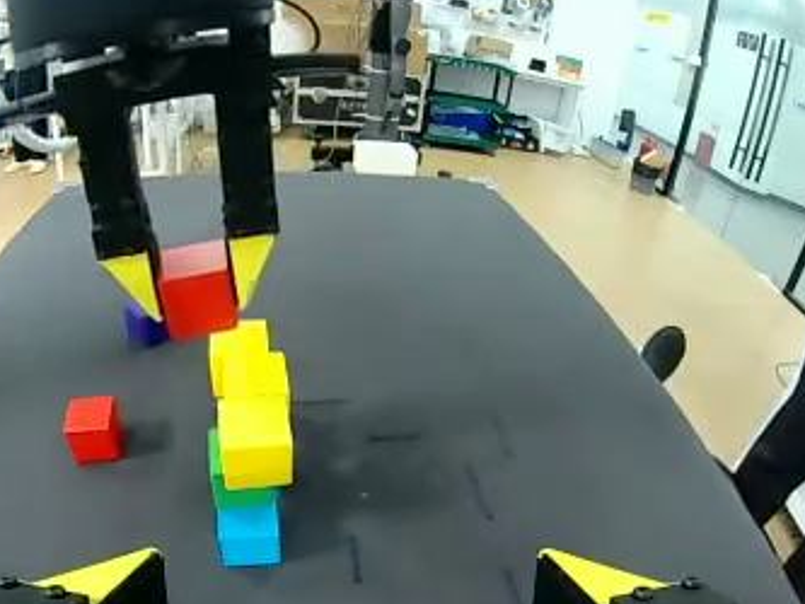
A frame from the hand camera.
1. If you ran np.fliplr on the photo, which side would the yellow cube located at (252, 426) appear on, left or right?
right
2. Starting your eye at the red cube located at (93, 426) in the image and moving it to the blue cube located at (247, 530), does your gaze move right or left?
right
3. Which of the green cube located at (216, 469) or the red cube located at (93, 426) does not have the other one to its left, from the camera's view?
the red cube
4. What sign is the blue cube located at (247, 530)'s horizontal offset from centre if leftward counts as positive, positive or negative?
positive
